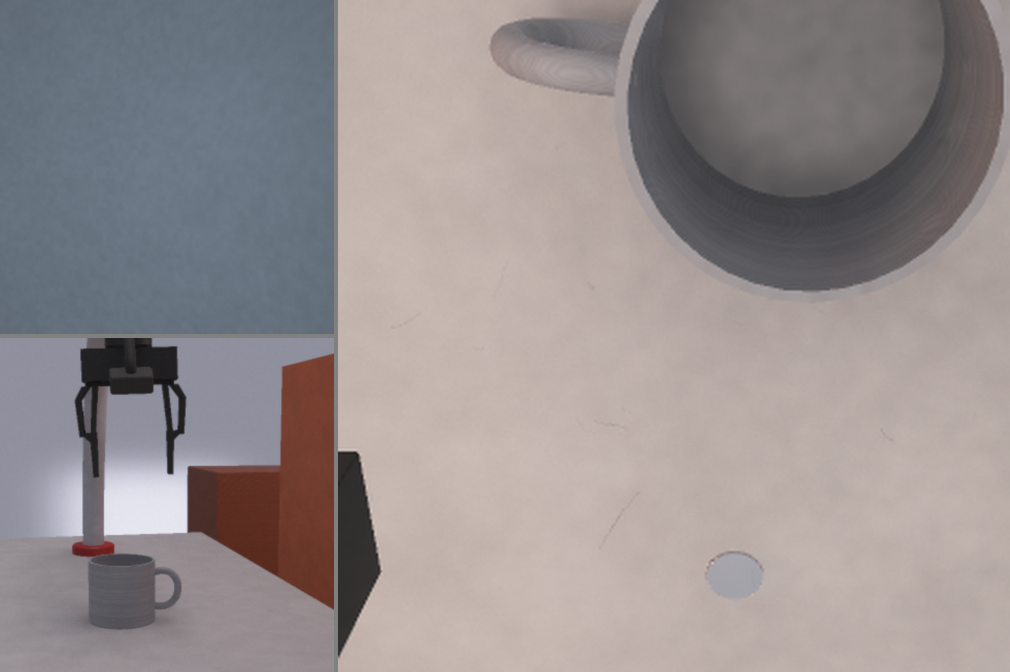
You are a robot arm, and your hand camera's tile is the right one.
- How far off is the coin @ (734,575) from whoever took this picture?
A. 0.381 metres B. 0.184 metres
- A
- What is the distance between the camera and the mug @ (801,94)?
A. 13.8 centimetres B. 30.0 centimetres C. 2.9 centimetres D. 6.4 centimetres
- B
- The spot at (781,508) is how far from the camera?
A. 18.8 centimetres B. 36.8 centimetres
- B
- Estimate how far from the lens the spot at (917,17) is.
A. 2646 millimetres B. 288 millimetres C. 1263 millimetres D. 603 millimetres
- B
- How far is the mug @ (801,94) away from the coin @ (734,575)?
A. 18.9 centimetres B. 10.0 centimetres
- A
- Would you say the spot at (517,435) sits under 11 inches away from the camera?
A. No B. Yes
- A
